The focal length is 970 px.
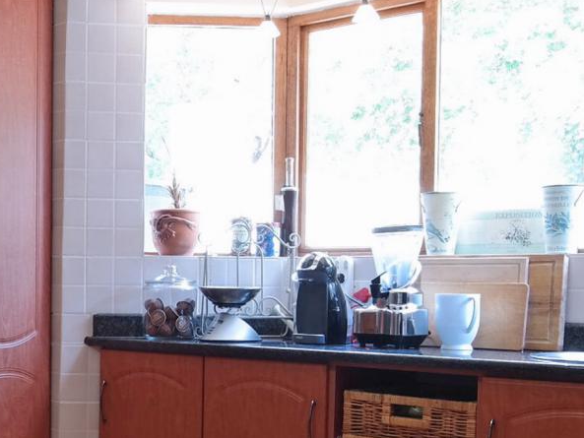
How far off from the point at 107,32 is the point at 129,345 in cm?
111

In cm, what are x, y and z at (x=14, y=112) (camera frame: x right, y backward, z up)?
(-93, -324, 35)

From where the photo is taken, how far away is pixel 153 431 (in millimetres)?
3082

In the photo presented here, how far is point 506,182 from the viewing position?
3.28m

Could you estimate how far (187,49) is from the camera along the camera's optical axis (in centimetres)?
380

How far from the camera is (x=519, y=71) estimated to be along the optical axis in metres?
3.30

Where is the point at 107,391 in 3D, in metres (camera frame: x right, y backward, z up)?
(-0.63, -3.23, -0.59)

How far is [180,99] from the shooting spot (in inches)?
148

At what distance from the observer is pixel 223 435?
2.90 meters

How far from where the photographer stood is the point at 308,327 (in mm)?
3102

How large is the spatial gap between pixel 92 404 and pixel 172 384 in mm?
409

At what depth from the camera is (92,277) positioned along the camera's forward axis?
10.9ft

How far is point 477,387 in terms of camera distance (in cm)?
253

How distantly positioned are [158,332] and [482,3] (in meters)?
1.57

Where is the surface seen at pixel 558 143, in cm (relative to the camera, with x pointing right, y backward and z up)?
(86, -319, 24)
